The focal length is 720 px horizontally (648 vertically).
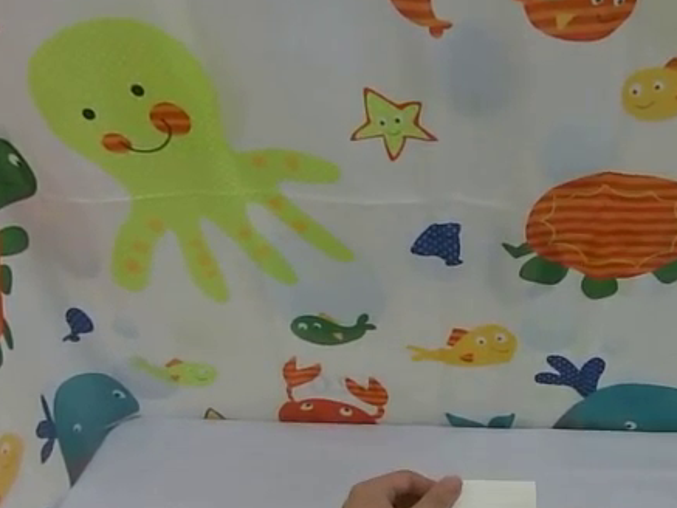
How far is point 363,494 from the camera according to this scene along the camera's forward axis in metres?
0.497

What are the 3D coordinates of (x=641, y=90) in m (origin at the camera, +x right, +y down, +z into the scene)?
(0.214, -0.128, 0.515)

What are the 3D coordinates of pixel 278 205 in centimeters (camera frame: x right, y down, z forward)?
(-4.9, -4.4, 65.3)

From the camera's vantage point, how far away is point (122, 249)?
2.326 ft

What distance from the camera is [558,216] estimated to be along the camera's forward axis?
0.589m

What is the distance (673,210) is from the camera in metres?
0.562

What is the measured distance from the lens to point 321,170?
61.5 centimetres

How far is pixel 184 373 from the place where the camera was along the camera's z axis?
2.624ft

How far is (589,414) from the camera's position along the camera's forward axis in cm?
71.2

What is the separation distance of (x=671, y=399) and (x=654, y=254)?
0.196 m

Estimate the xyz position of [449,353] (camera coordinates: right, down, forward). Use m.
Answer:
(0.109, 0.107, 0.703)

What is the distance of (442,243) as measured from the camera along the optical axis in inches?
24.69

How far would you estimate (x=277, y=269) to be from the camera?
0.690 metres
